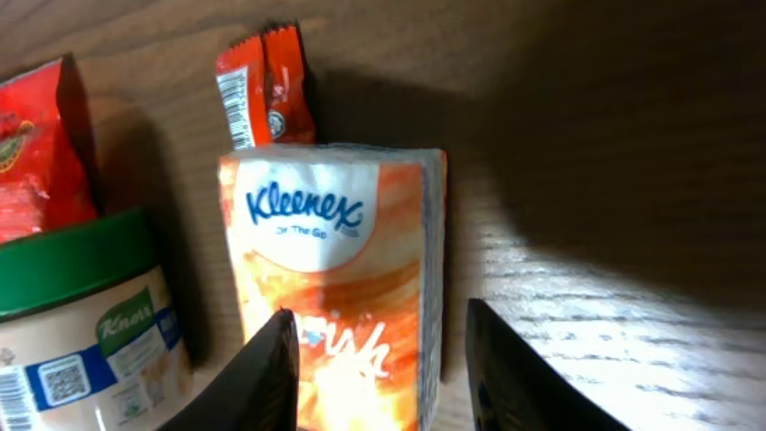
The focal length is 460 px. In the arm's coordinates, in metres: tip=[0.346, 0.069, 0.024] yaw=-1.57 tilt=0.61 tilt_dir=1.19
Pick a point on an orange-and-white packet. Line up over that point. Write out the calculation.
Orange-and-white packet: at (333, 208)
Going straight down, the gripper lands at: (388, 327)
Gap right in the picture ≈ -0.011 m
Gap up in the picture ≈ 0.027 m
Picture right, in the arm's axes = (cos(yaw), sin(yaw)) = (cos(-1.57), sin(-1.57)) = (0.001, -1.000)
Picture up, in the arm's axes = (-sin(yaw), cos(yaw)) = (1.000, 0.001)
Move = gap right × picture right + gap up × picture up = -0.011 × (0.001, -1.000) + 0.027 × (1.000, 0.001) = (0.027, 0.011) m
New position = tip + move = (0.346, 0.069) + (0.027, 0.011) = (0.373, 0.080) m
Distance to move = √(0.027² + 0.011²) = 0.029 m
Lined up before moving (within 0.02 m)? 0.029 ≥ 0.02, so no
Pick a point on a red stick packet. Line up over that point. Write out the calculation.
Red stick packet: at (260, 66)
Going straight down, the gripper lands at: (388, 327)
Gap right in the picture ≈ -0.056 m
Gap up in the picture ≈ 0.057 m
Picture right, in the arm's axes = (cos(yaw), sin(yaw)) = (cos(-1.57), sin(-1.57)) = (0.001, -1.000)
Picture up, in the arm's axes = (-sin(yaw), cos(yaw)) = (1.000, 0.001)
Move = gap right × picture right + gap up × picture up = -0.056 × (0.001, -1.000) + 0.057 × (1.000, 0.001) = (0.057, 0.056) m
New position = tip + move = (0.346, 0.069) + (0.057, 0.056) = (0.403, 0.125) m
Distance to move = √(0.057² + 0.056²) = 0.080 m
Lined up before moving (within 0.02 m)? 0.080 ≥ 0.02, so no
